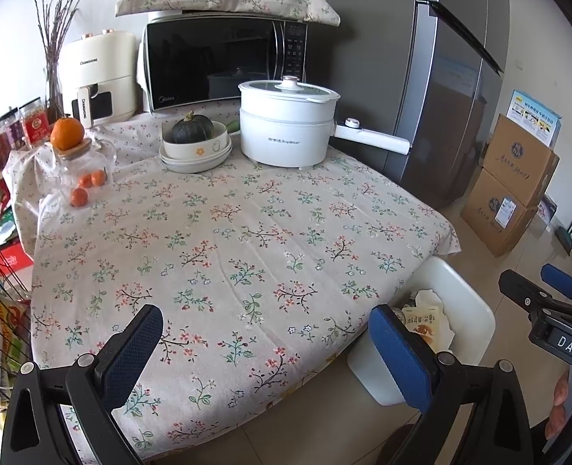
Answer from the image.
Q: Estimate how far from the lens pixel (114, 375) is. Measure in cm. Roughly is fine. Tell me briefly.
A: I'd say 6 centimetres.
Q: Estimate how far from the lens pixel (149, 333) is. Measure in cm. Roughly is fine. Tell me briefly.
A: I'd say 9 centimetres.
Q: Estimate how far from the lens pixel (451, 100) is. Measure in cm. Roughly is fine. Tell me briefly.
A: I'd say 58 centimetres.
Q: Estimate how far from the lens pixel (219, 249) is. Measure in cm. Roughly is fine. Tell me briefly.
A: I'd say 35 centimetres.
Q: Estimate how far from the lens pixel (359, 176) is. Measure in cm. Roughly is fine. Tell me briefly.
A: I'd say 57 centimetres.
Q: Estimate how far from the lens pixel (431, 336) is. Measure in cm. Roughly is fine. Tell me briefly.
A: I'd say 40 centimetres.
